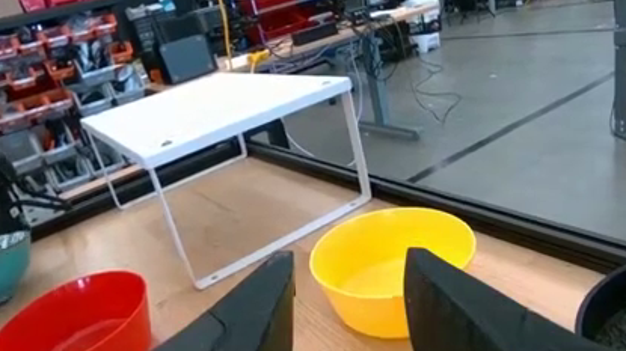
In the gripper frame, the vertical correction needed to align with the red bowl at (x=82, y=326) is twenty-one centimetres down.
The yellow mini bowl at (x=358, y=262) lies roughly thirty centimetres from the fingertips.
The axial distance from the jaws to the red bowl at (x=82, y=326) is twenty-six centimetres.
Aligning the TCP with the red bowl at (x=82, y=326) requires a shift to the left.
